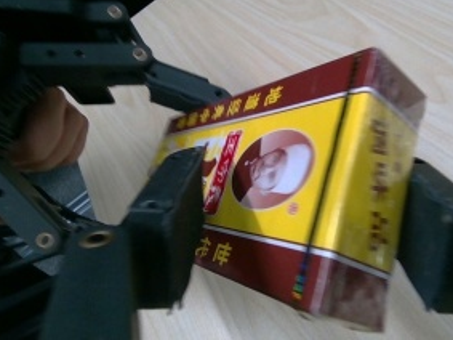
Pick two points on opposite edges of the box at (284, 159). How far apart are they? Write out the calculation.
Actual size ≈ 5.8 cm
Opposite edges: (260, 290), (301, 73)
Apparent size = √((301 - 260)² + (290 - 73)²) = 221 px
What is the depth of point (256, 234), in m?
0.082
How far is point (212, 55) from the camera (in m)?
0.328
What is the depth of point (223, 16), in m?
0.356
